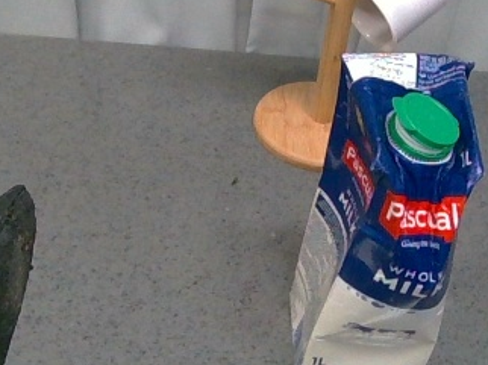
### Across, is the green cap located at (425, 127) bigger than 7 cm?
No

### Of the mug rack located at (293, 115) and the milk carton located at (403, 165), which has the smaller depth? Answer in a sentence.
Of the mug rack located at (293, 115) and the milk carton located at (403, 165), nearest the camera position is the milk carton.

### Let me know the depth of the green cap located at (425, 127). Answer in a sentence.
The camera is separated from the green cap located at (425, 127) by 10.7 in.

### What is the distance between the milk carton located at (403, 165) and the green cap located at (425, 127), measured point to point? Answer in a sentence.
Measured in 3D, the distance from the milk carton located at (403, 165) to the green cap located at (425, 127) is 0.8 in.

